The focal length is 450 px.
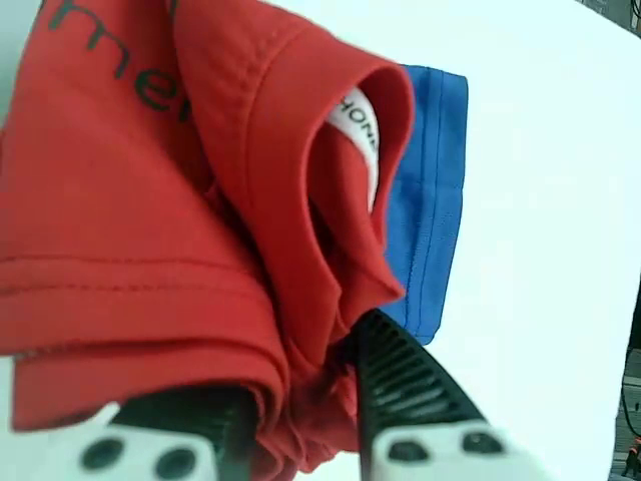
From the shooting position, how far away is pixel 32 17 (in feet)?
0.720

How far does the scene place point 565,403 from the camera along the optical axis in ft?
1.122

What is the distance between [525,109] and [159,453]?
0.332 meters

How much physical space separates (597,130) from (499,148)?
0.098 metres

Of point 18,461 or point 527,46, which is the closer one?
point 18,461

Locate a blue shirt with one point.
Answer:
(426, 200)

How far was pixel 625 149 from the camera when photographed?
0.365 meters

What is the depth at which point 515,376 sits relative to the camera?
12.75 inches

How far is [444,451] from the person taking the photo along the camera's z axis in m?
0.074

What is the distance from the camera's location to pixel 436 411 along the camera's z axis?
8.6 centimetres

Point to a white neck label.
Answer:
[360,124]

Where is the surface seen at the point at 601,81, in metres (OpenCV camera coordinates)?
(0.213, -0.125, 0.355)

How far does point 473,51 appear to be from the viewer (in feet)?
1.024

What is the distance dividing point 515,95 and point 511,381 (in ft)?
0.668

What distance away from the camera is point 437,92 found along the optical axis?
0.234 metres

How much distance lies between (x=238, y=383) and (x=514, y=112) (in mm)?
300

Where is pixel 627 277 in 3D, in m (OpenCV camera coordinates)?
(0.238, 0.029, 0.363)

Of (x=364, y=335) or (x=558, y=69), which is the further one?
(x=558, y=69)

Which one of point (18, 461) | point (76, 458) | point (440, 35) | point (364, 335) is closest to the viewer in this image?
point (76, 458)
